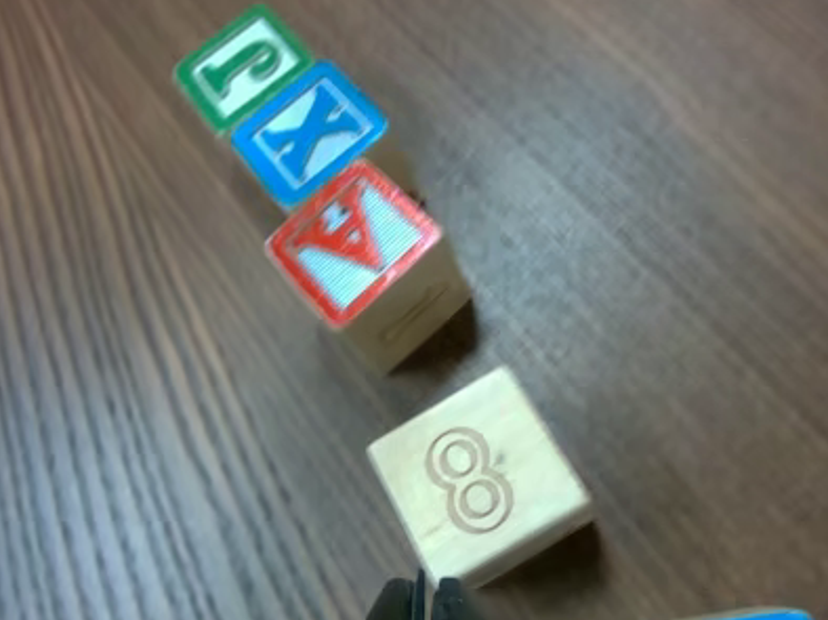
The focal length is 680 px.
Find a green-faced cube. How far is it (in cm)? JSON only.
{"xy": [253, 57], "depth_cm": 16.6}
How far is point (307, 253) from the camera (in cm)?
14.3
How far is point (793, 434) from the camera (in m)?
0.136
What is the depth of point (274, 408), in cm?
16.8
